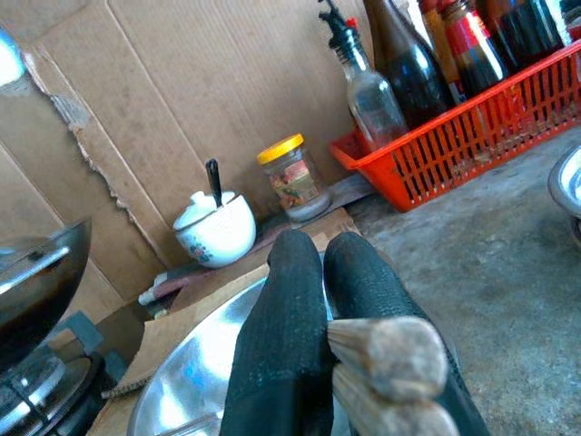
1. Estimate how far from the lens point 143,189 is. Answer in inches.
23.5
2. in the picture how much farther away point 77,132 is than point 251,377
Answer in inches.
20.2
3. Can you tell how far point 387,79 is from the camera (inches)?
16.1
4. What's the distance from my viewpoint to point 80,30 (inches)?
21.0
5. I want the one farther from the camera, point 232,81 or point 302,374.
point 232,81
6. Estimate the true distance between point 143,189 and point 232,81. Answer in inches.
8.8
